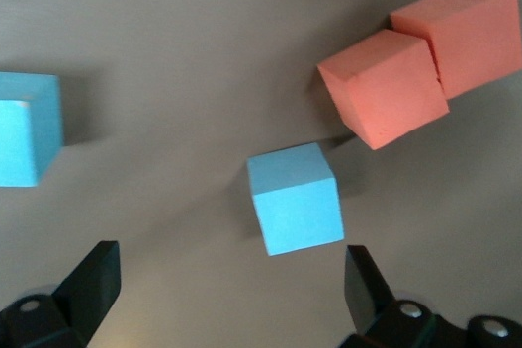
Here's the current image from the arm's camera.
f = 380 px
Query: Tell me: the light blue block located at 0,124 or the small light blue cube located at 292,181, which is nearer the camera? Answer in a sentence.
Result: When the light blue block located at 0,124 and the small light blue cube located at 292,181 are compared by distance to the camera, the closer is the light blue block.
Query: How wide do my fingers need to spread to hold the small light blue cube located at 292,181? Roughly is fine. Answer in a sentence.
Result: The real-world width of the small light blue cube located at 292,181 is close to 6 centimetres.
Query: I want to know how far the small light blue cube located at 292,181 is from the light blue block located at 0,124. Roughly is fine. Reply in plain English.
Result: Straight-line distance, the small light blue cube located at 292,181 to the light blue block located at 0,124: 19 centimetres.
